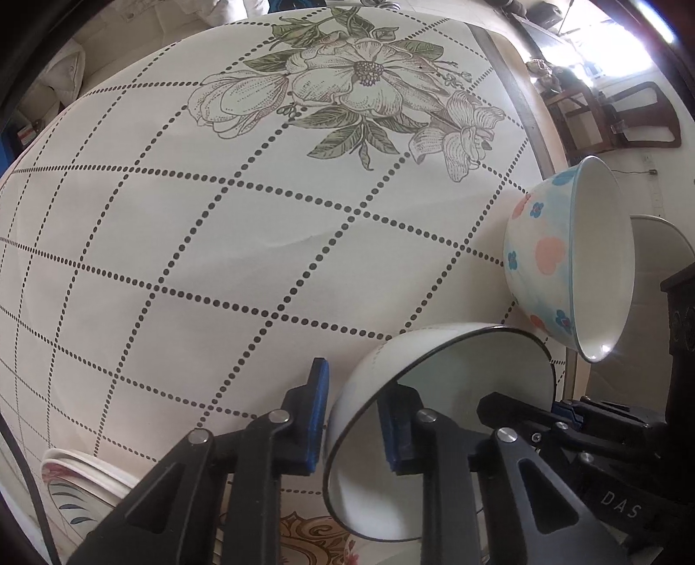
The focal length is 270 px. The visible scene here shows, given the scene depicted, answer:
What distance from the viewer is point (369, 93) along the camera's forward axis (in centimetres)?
11.8

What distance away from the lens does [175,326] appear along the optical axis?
0.366 ft

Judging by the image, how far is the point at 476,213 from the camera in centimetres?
14.0

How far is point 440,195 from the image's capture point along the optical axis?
0.133m

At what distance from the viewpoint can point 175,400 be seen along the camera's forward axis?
115 mm

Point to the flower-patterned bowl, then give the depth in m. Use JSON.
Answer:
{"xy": [564, 257], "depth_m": 0.083}

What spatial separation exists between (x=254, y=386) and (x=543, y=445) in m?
0.144

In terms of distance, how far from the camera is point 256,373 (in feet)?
0.405

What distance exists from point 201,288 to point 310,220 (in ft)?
0.203

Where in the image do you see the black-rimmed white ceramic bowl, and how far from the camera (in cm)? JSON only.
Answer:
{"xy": [439, 391], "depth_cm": 13.9}

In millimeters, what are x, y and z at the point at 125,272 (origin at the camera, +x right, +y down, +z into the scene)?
(-116, -12, 101)

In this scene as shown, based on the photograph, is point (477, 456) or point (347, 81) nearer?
point (477, 456)

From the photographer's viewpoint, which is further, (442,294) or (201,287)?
(442,294)

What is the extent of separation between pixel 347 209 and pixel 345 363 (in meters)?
0.077

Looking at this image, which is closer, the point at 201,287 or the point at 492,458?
the point at 492,458

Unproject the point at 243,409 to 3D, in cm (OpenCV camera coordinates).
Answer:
(-5.6, 6.0, 12.4)

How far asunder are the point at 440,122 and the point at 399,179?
0.052 metres

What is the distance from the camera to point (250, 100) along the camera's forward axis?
0.105 meters

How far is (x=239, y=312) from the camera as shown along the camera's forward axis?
11.8cm
